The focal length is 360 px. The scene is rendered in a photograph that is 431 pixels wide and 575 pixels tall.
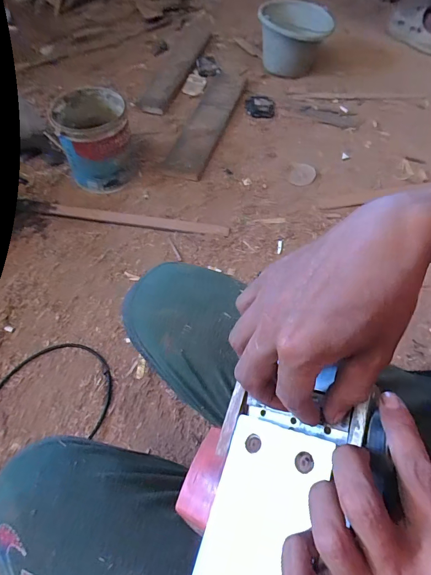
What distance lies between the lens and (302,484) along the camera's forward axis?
0.228 m

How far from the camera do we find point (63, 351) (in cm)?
74.6

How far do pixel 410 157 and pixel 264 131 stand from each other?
46.4 centimetres

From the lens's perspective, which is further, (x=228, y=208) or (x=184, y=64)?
(x=184, y=64)

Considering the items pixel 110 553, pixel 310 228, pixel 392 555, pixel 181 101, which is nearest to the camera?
pixel 392 555

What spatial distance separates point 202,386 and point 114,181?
781 millimetres

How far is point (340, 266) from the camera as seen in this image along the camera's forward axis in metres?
0.191

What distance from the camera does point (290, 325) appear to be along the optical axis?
0.189 meters

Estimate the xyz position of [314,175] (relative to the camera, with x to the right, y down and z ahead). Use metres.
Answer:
(0.292, -0.329, 1.048)

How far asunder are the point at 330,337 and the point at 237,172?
940 millimetres

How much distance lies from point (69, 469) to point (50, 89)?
4.444 ft

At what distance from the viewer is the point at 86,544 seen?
267 mm

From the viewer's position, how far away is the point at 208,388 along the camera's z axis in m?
0.358

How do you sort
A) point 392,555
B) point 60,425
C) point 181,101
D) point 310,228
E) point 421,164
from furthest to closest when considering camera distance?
point 181,101 > point 421,164 > point 310,228 > point 60,425 > point 392,555

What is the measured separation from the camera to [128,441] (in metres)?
0.638

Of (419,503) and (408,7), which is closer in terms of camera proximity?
(419,503)

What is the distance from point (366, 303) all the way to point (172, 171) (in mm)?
939

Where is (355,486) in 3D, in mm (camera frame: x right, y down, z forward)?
(70, 99, 177)

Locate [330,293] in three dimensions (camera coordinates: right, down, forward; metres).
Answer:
(0.060, 0.003, 0.187)

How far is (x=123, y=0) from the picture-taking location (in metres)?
1.670

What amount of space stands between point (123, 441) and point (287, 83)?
1342 millimetres

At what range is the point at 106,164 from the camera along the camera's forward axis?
0.928 meters
